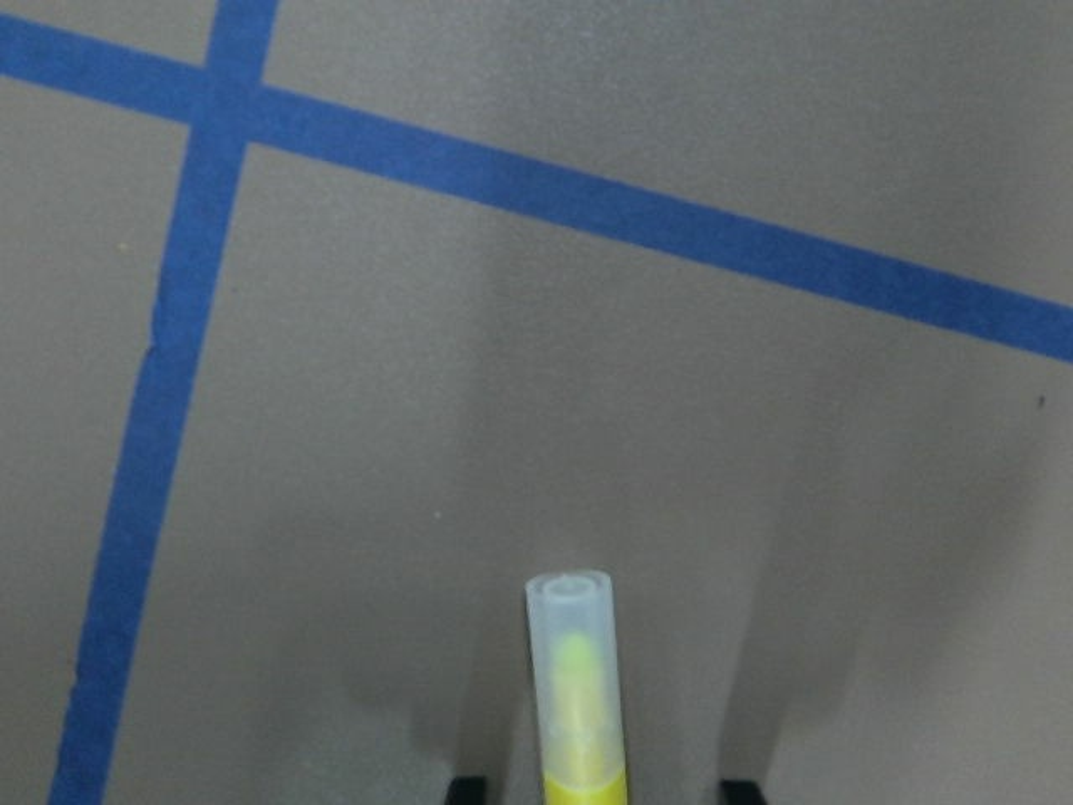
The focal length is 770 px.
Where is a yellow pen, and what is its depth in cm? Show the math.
Pixel: (572, 703)
Endpoints: (534, 693), (619, 686)
Size in the image = sqrt((619 - 534)**2 + (693 - 686)**2) = 85 px
Actual size ~ 1.6 cm
Depth = focal length * actual size / size in the image = 770 * 1.6 / 85 = 14.5 cm
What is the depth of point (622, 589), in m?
0.151
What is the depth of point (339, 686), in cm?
15.1
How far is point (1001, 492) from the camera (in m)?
0.152
